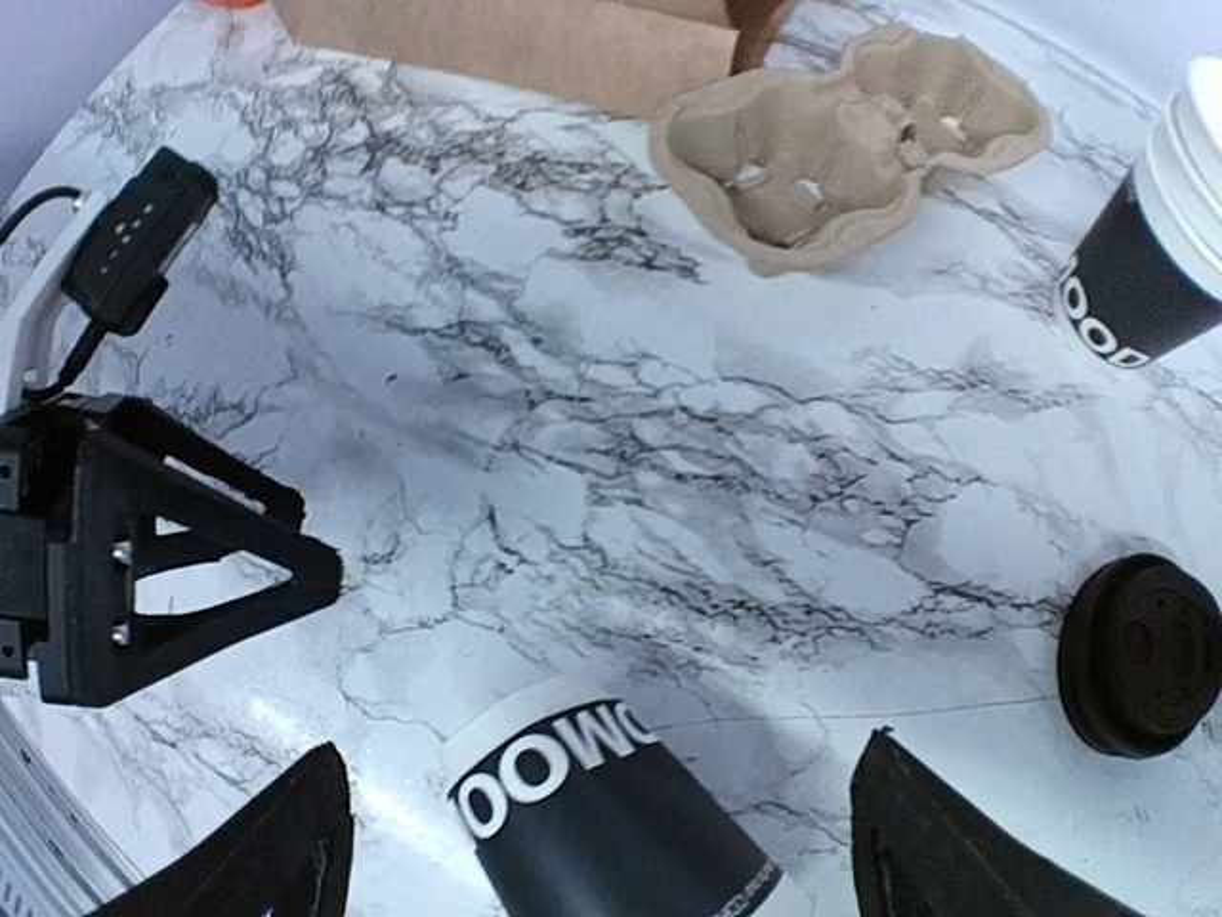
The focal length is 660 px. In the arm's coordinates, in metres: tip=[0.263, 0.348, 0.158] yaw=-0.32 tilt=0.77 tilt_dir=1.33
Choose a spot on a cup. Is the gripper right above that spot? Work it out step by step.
Cup: at (587, 820)
Going straight down, the gripper lands at: (626, 727)
Offset right in the image ≈ -0.011 m
Offset up in the image ≈ -0.025 m
Image right, in the arm's axes = (cos(yaw), sin(yaw)) = (cos(-0.32), sin(-0.32)) = (0.949, -0.315)
Image up, in the arm's axes = (-sin(yaw), cos(yaw)) = (0.315, 0.949)
Move = offset right · image right + offset up · image up = -0.011 · (0.949, -0.315) + (-0.025) · (0.315, 0.949) = (-0.018, -0.020) m
Goal = tip + move = (0.263, 0.348) + (-0.018, -0.020) = (0.245, 0.328) m
Length of the move = √((-0.018)² + (-0.020)²) = 0.027 m
Lined up (within 0.02 m)? 0.027 ≥ 0.02, so no
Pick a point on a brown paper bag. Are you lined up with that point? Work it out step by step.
Brown paper bag: at (617, 56)
Going straight down, the gripper lands at: (626, 727)
Offset right in the image ≈ 0.004 m
Offset up in the image ≈ 0.292 m
Image right, in the arm's axes = (cos(yaw), sin(yaw)) = (cos(-0.32), sin(-0.32)) = (0.949, -0.315)
Image up, in the arm's axes = (-sin(yaw), cos(yaw)) = (0.315, 0.949)
Move = offset right · image right + offset up · image up = 0.004 · (0.949, -0.315) + 0.292 · (0.315, 0.949) = (0.096, 0.276) m
Goal = tip + move = (0.263, 0.348) + (0.096, 0.276) = (0.359, 0.624) m
Length of the move = √(0.096² + 0.276²) = 0.292 m
Lined up (within 0.02 m)? 0.292 ≥ 0.02, so no
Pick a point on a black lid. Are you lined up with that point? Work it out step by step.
Black lid: at (1138, 660)
Going straight down, the gripper lands at: (626, 727)
Offset right in the image ≈ 0.207 m
Offset up in the image ≈ -0.002 m
Image right, in the arm's axes = (cos(yaw), sin(yaw)) = (cos(-0.32), sin(-0.32)) = (0.949, -0.315)
Image up, in the arm's axes = (-sin(yaw), cos(yaw)) = (0.315, 0.949)
Move = offset right · image right + offset up · image up = 0.207 · (0.949, -0.315) + (-0.002) · (0.315, 0.949) = (0.196, -0.067) m
Goal = tip + move = (0.263, 0.348) + (0.196, -0.067) = (0.459, 0.281) m
Length of the move = √(0.196² + (-0.067)²) = 0.207 m
Lined up (within 0.02 m)? 0.207 ≥ 0.02, so no
